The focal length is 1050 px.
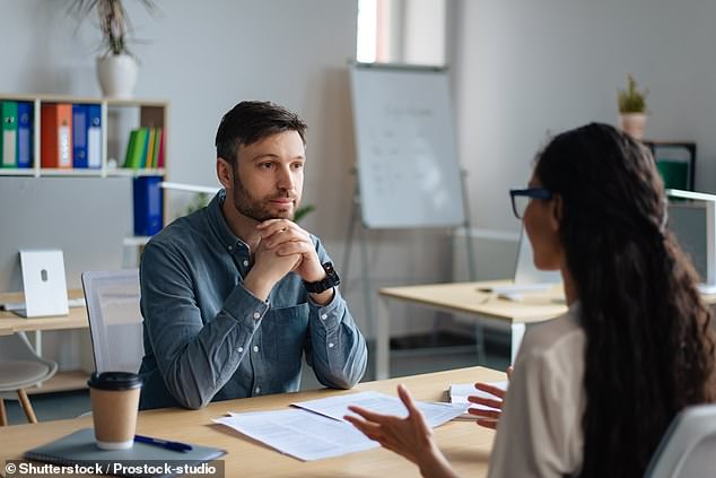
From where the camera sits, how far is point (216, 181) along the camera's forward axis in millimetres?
5930

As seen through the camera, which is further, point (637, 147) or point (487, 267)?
point (487, 267)

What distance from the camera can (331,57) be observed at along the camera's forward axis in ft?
20.9

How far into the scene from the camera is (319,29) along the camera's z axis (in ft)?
20.7

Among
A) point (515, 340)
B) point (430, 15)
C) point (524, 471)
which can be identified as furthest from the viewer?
point (430, 15)

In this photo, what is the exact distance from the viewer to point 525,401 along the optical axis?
1322 millimetres

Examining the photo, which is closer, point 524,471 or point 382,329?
point 524,471

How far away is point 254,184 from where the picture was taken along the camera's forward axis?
7.50 feet

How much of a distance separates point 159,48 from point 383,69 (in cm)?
142

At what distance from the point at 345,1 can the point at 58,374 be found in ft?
9.16

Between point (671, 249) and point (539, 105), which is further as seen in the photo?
point (539, 105)

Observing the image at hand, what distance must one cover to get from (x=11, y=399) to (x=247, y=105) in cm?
336

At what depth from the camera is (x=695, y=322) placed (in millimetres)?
1396

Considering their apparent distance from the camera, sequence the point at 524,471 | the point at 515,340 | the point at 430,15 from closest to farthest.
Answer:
the point at 524,471, the point at 515,340, the point at 430,15

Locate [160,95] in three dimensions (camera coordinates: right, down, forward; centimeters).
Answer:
(-107, -78, 571)

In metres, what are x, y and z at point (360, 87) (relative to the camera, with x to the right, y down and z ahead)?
(0.02, -0.91, 6.28)

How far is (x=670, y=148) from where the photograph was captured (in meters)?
5.73

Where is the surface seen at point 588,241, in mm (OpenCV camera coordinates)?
(296, 3, 1342)

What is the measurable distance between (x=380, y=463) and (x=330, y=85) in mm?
4822

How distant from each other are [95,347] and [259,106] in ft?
2.26

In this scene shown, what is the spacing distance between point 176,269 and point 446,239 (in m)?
4.89

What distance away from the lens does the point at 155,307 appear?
2154 millimetres

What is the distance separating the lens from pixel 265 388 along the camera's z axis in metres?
2.30
